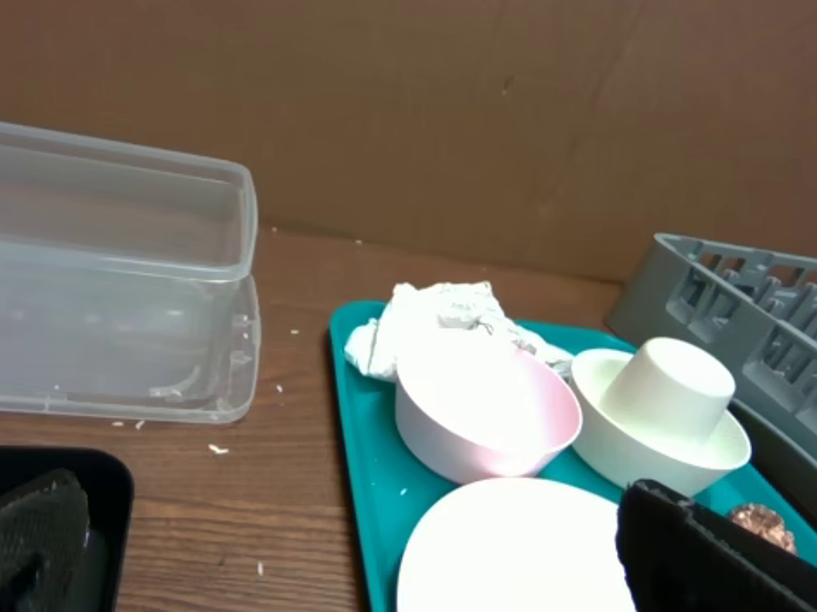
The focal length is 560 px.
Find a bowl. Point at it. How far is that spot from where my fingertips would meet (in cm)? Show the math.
Where the fingertips would meet: at (348, 501), depth ≈ 9.5 cm
Bowl: at (487, 413), depth ≈ 37.5 cm
Forward = object depth - fingertip depth = 37.5 - 9.5 = 28.0 cm
Right of the fingertips ≈ 9.1 cm
Down from the fingertips ≈ 4.0 cm
Straight-line distance = √(forward² + right² + down²) = √(28.0² + 9.1² + 4.0²) = 29.7 cm
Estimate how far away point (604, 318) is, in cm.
59.5
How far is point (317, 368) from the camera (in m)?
0.41
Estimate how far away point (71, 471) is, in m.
0.25
